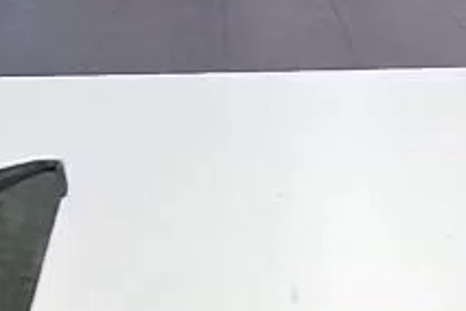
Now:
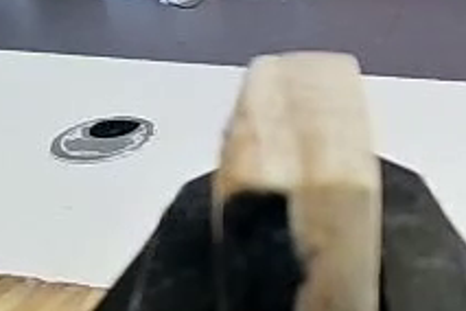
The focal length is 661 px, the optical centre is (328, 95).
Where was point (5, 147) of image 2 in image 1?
out of view
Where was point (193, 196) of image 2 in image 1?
on the gripper
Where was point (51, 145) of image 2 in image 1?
out of view
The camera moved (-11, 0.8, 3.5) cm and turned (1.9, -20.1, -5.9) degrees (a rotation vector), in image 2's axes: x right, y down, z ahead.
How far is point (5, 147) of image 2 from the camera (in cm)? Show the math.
In image 1: out of view, so can't triangulate
Estimated depth ≈ 35.9 cm
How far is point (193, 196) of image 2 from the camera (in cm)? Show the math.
In image 1: it moves with the camera, so can't triangulate
Estimated depth ≈ 7.7 cm
